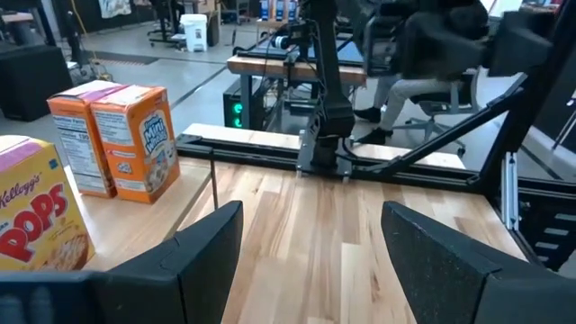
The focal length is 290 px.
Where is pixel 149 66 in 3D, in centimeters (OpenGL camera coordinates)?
(-217.3, 152.6, -449.6)

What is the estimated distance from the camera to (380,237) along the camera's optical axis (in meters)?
0.526

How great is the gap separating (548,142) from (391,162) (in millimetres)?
3358

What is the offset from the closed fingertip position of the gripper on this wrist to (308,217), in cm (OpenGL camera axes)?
(2.5, -8.3, -45.1)

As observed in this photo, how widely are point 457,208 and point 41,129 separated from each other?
132.09 inches

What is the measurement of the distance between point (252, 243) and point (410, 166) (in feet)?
1.410

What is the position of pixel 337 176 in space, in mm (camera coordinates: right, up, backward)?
(107, -28, -665)

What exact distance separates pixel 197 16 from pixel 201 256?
5845mm

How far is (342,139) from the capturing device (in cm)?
71.4

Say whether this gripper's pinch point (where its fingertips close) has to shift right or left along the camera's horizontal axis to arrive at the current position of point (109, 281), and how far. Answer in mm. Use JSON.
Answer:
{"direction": "left", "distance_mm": 35}

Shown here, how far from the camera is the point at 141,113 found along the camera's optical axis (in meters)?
0.305

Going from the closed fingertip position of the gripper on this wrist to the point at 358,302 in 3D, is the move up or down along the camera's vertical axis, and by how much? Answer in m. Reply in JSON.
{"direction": "down", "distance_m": 0.178}

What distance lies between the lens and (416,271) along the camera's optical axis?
8.3 centimetres

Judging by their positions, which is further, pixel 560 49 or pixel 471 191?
pixel 471 191

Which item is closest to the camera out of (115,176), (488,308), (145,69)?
(488,308)

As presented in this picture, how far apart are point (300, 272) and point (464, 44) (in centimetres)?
36.5

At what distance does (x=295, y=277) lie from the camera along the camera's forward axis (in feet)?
1.454

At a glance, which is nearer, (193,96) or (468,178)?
(468,178)

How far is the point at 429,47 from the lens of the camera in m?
0.271

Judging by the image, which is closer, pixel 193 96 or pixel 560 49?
pixel 560 49

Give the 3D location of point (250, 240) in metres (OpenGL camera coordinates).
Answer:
(-0.068, -0.132, -0.503)

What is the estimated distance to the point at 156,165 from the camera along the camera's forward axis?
1.113 ft

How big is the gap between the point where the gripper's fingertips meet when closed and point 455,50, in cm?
22.2

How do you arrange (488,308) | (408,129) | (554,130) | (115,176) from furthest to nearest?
(554,130), (408,129), (115,176), (488,308)

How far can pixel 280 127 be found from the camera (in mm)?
2586

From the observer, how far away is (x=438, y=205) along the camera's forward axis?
61.2 cm

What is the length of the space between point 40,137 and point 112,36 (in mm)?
3531
